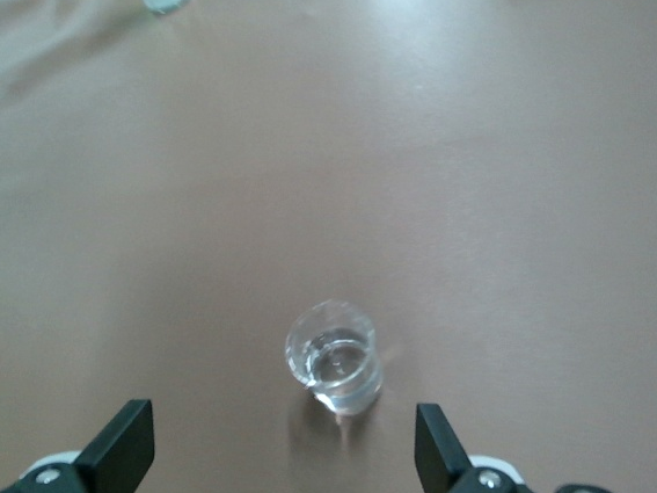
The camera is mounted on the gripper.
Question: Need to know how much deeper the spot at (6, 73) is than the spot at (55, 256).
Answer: 258 mm

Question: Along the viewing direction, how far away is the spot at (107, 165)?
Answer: 476 mm

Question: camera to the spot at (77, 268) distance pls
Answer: 393 mm

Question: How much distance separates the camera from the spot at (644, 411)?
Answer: 241 mm

